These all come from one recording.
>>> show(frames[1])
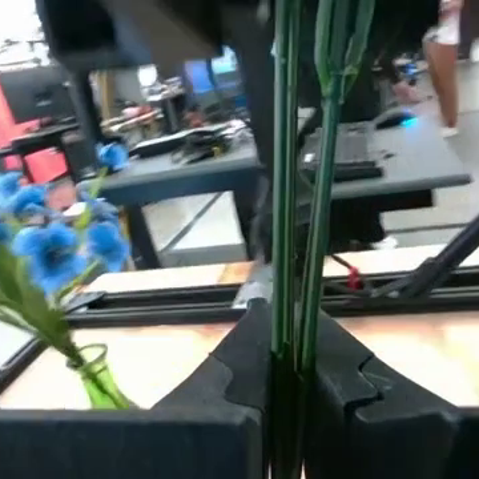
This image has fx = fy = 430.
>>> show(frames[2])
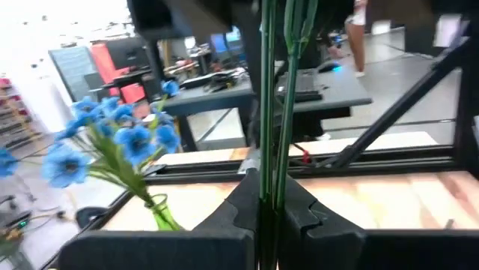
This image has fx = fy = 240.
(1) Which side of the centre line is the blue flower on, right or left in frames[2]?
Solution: Left.
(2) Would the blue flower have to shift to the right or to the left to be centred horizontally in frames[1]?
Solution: Right.
